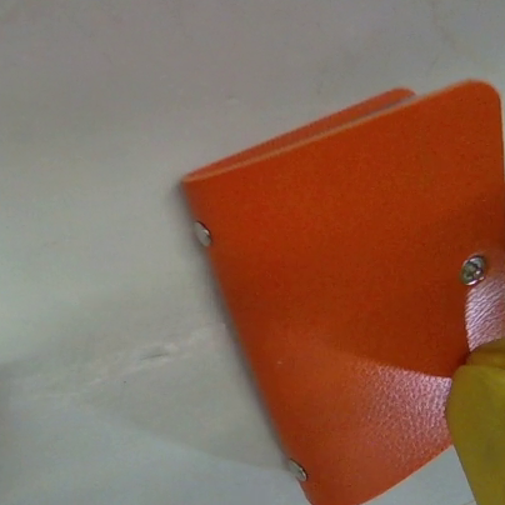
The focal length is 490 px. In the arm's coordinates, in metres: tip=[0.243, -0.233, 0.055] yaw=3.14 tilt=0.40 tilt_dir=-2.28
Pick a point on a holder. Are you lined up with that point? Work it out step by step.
Holder: at (354, 286)
Spot straight below the gripper: (162, 322)
Error right in the picture ≈ 0.045 m
Error up in the picture ≈ 0.010 m
Picture right, in the arm's axes = (cos(yaw), sin(yaw)) = (cos(3.14), sin(3.14)) = (-1.000, 0.002)
Picture up, in the arm's axes = (-sin(yaw), cos(yaw)) = (-0.002, -1.000)
Move = error right * picture right + error up * picture up = 0.045 * (-1.000, 0.002) + 0.010 * (-0.002, -1.000) = (-0.045, -0.010) m
Target = tip + move = (0.243, -0.233) + (-0.045, -0.010) = (0.198, -0.243) m
Length of the move = sqrt((-0.045)^2 + (-0.010)^2) = 0.046 m
Lined up (within 0.02 m)? 0.046 >= 0.02, so no
